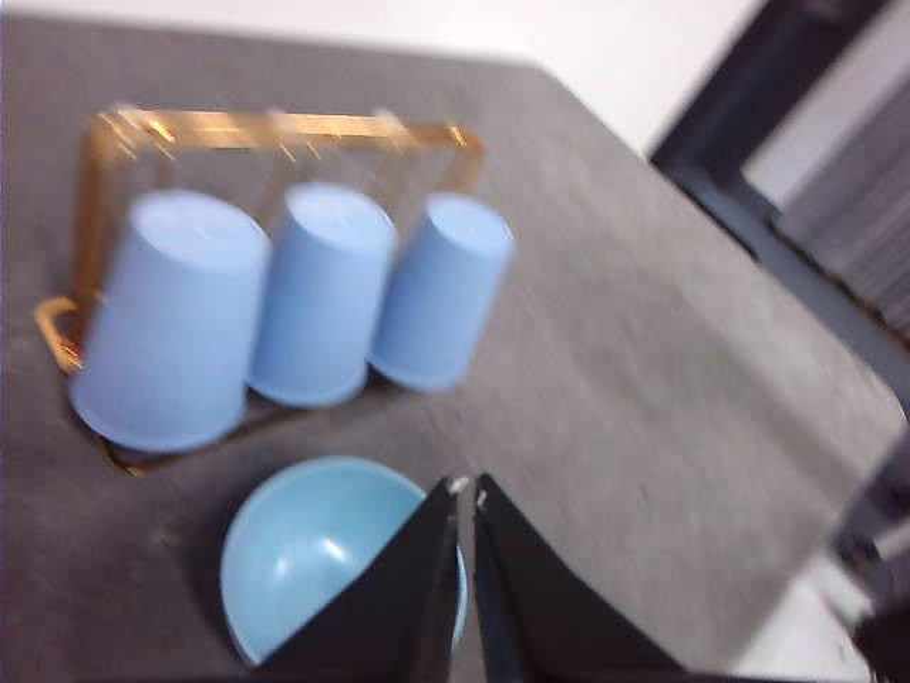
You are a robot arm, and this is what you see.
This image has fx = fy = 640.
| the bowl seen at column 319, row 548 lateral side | Left. |
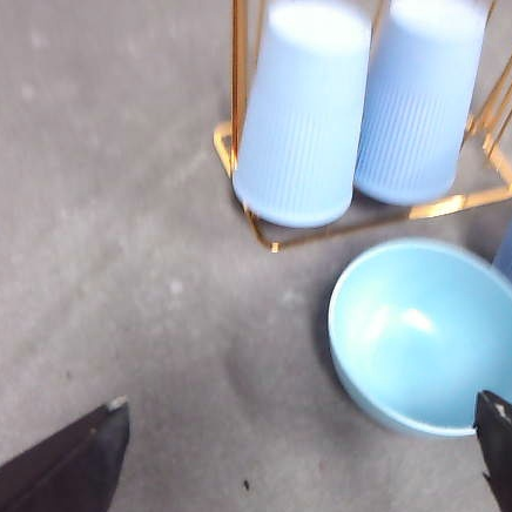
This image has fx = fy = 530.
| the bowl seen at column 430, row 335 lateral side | Right. |
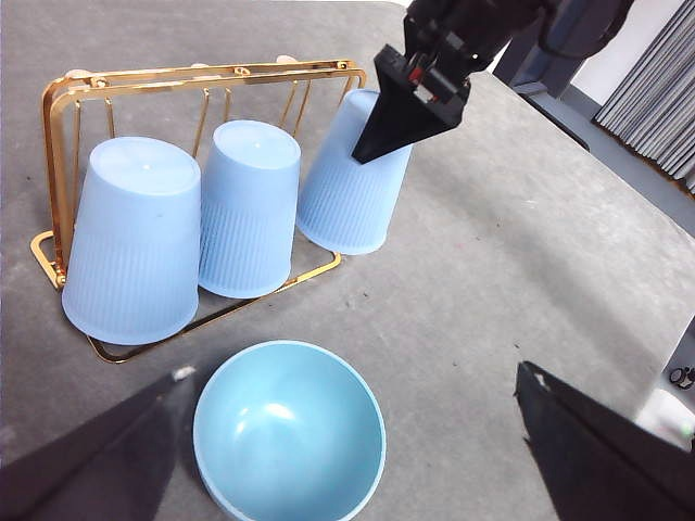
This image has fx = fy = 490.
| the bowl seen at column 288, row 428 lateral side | Left. |
